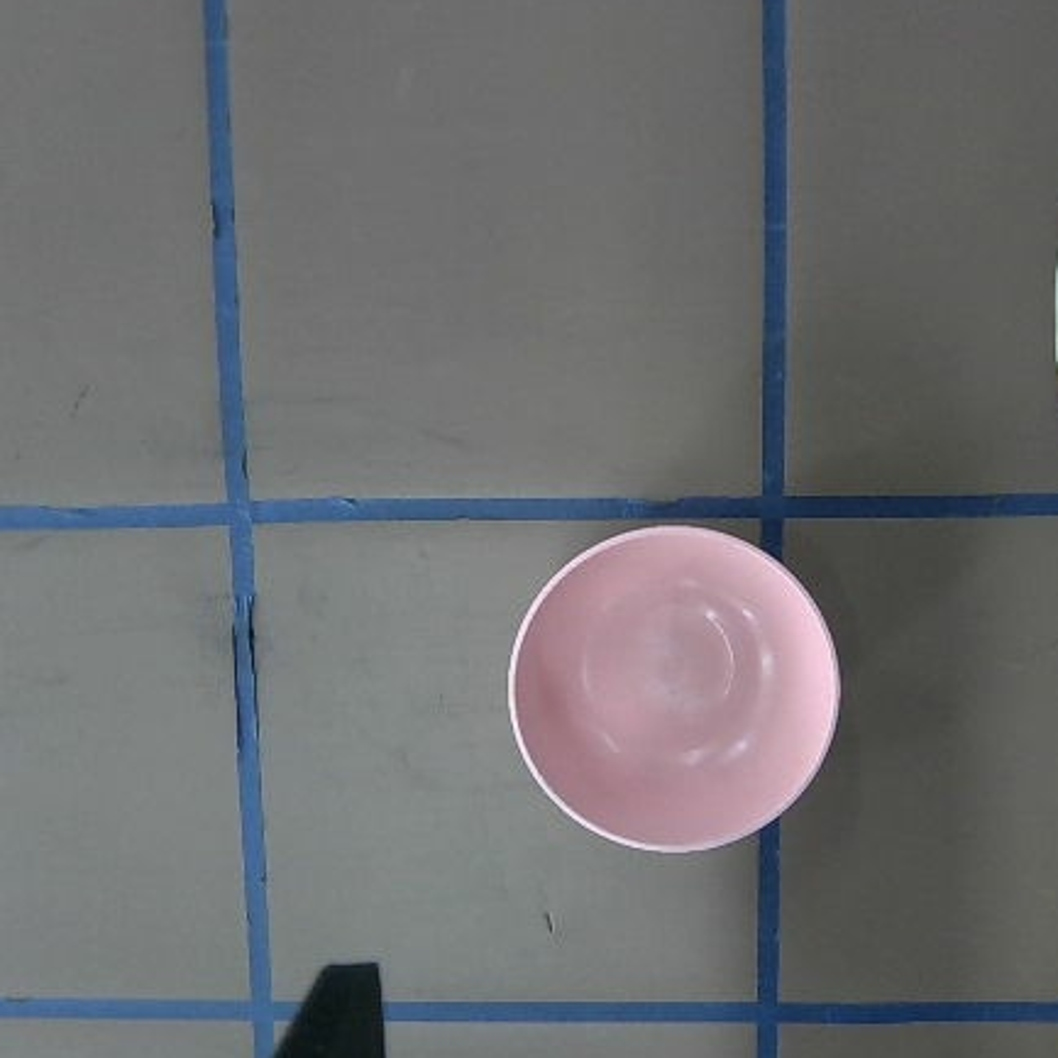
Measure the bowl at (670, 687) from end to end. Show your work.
Real size: about 13.4 cm
Endpoints: (557, 804), (787, 574)
Size in the image = sqrt((787 - 557)^2 + (804 - 574)^2) = 325 px
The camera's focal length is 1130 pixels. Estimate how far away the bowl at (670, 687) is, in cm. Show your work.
Distance = focal length * real size / size in the image = 1130 * 13.4 / 325 = 46.6 cm
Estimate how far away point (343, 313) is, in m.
0.499
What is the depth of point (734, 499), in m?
0.505
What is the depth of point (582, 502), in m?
0.506
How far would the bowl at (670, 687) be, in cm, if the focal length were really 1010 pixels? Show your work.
Distance = focal length * real size / size in the image = 1010 * 13.4 / 325 = 41.6 cm
